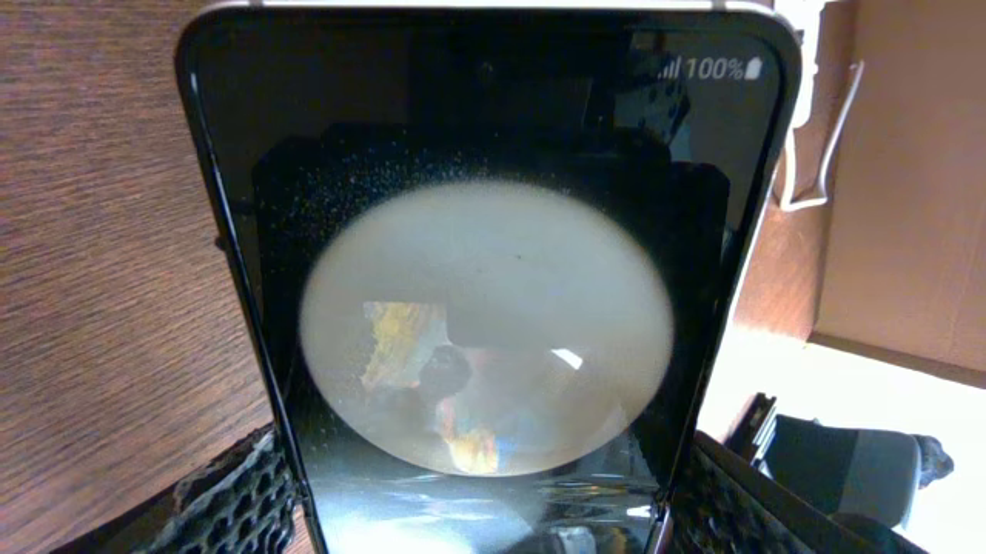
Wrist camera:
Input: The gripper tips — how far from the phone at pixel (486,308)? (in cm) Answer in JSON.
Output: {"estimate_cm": 3.6}
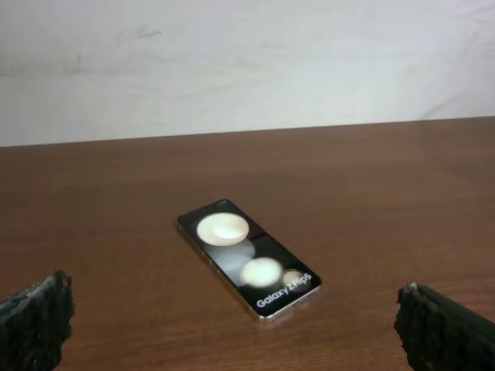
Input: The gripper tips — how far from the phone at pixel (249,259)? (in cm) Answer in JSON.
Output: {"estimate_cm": 25.2}
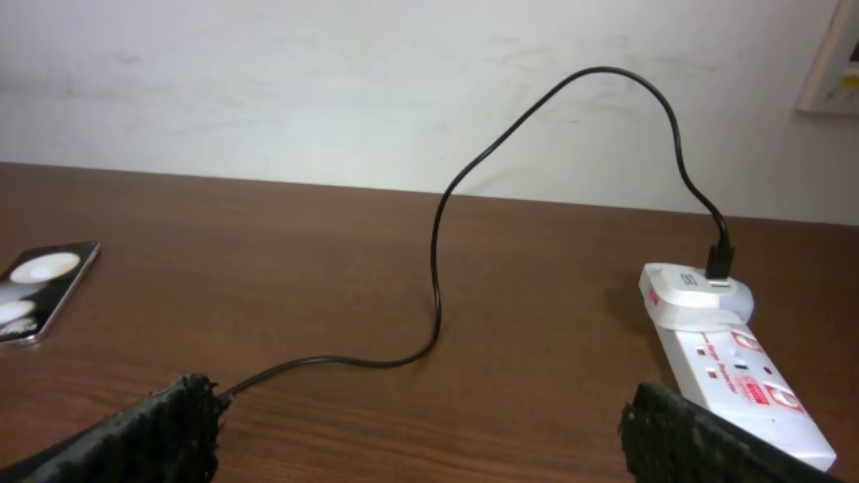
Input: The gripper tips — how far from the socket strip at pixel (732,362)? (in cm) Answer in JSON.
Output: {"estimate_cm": 30.8}
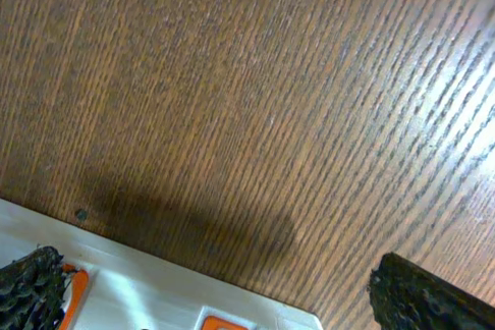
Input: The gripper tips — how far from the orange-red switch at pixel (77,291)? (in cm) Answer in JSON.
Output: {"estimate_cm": 4.5}
